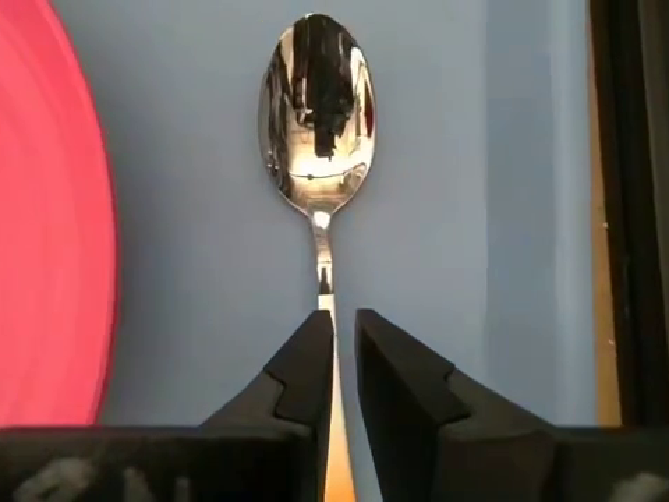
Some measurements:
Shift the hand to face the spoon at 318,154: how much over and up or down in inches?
Adjust 0.3 in to the left and 1.4 in up.
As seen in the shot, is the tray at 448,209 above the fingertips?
Yes.
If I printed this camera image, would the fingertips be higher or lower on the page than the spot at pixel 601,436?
The fingertips are higher in the camera image.
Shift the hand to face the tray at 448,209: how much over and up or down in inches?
Adjust 1.2 in to the right and 0.8 in up.
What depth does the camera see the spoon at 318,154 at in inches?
The camera is 4.9 in from the spoon at 318,154.
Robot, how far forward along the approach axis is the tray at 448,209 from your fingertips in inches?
1.3 in in the pointing direction.
